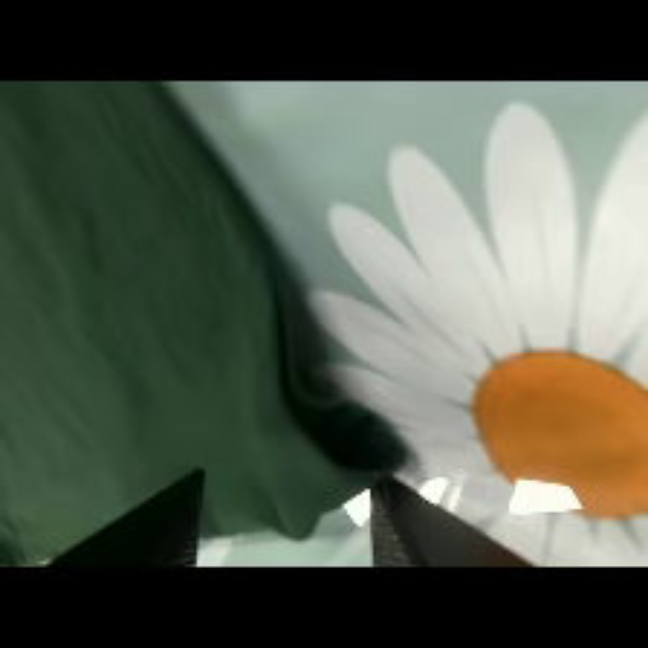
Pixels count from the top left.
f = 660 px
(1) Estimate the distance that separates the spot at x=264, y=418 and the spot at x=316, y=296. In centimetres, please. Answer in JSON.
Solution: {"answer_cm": 3.9}
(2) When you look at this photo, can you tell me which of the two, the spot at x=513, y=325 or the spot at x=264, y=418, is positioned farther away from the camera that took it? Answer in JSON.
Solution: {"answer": "spot at x=264, y=418"}
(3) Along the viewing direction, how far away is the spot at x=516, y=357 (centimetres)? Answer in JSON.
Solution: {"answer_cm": 13.4}
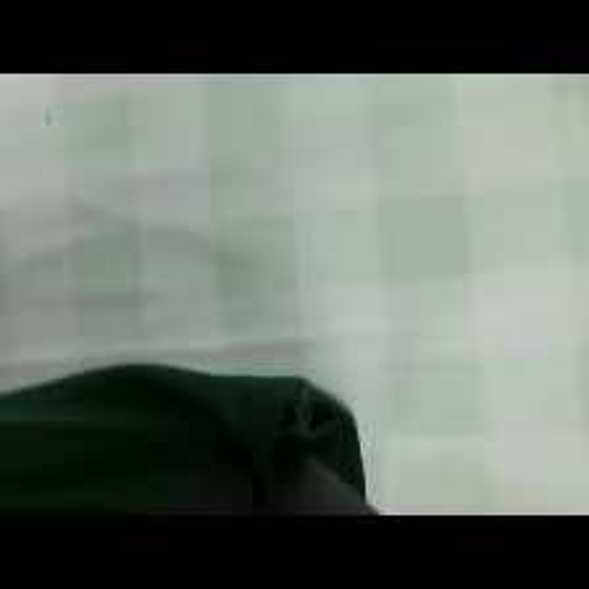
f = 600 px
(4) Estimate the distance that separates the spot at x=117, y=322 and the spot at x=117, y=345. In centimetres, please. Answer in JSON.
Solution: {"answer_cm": 1.2}
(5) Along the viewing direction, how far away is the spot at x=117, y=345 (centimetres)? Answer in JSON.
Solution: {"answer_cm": 31.4}
